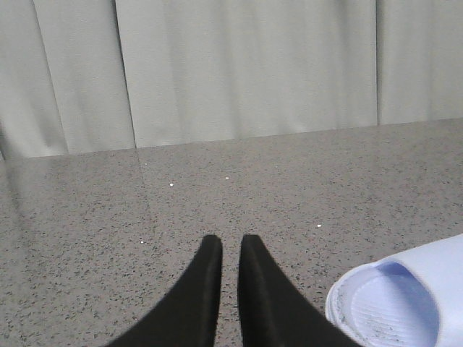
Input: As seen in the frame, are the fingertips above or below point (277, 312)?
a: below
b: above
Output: b
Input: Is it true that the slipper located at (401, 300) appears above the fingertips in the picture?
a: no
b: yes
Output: a
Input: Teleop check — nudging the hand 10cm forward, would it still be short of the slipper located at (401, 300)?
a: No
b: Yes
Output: a
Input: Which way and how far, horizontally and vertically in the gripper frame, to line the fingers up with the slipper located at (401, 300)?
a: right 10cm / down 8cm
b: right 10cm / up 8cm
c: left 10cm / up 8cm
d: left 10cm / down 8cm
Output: a
